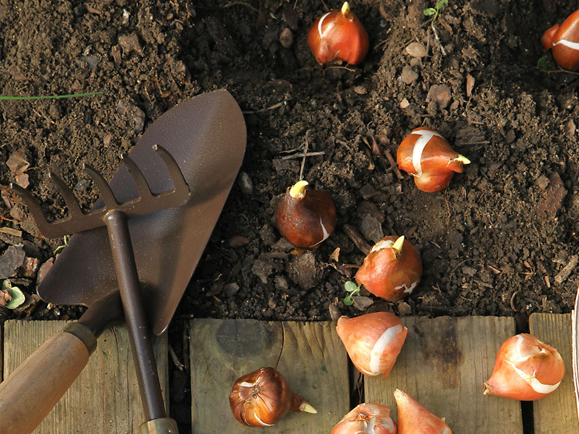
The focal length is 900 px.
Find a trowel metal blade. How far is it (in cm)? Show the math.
Location: (167, 229)
Edges: (87, 305), (235, 103)
Apparent span = √((235 − 87)² + (305 − 103)²) = 250 px
Physical span ≈ 15.5 cm
Depth = focal length × physical span / apparent span = 900 × 15.5 / 250 = 55.8 cm
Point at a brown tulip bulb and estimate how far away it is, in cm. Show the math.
Location: (264, 398)
Edges: (228, 396), (315, 409)
Apparent span = √((315 − 228)² + (409 − 396)²) = 88 px
Physical span ≈ 5.1 cm
Depth = focal length × physical span / apparent span = 900 × 5.1 / 88 = 52.2 cm
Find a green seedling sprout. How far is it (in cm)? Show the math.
Location: (434, 17)
Edges: (437, 1), (443, 55)
Apparent span = √((443 − 437)² + (55 − 1)²) = 54 px
Physical span ≈ 3.6 cm
Depth = focal length × physical span / apparent span = 900 × 3.6 / 54 = 60.0 cm
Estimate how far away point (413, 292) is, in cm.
56.1
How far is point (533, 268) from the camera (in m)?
0.56
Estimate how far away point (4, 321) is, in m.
0.54
